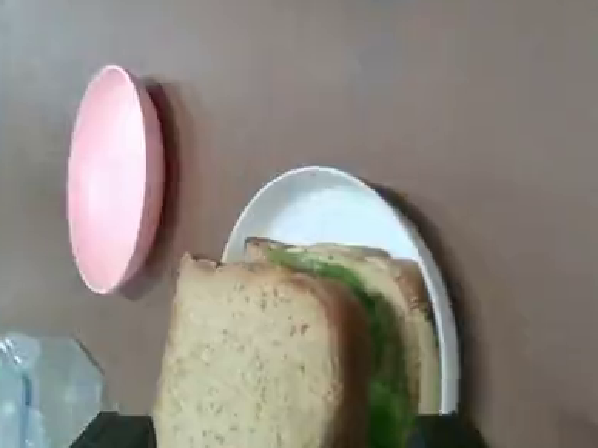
Figure out whether point 463,228 or point 137,327 is nearer the camera.
point 463,228
Point 63,348 vs point 346,251: how much deeper into the scene is the first in cm? Don't use digits.
thirty-five centimetres
Is point 353,285 nearer to the camera than point 341,313, or the other way round?
point 341,313
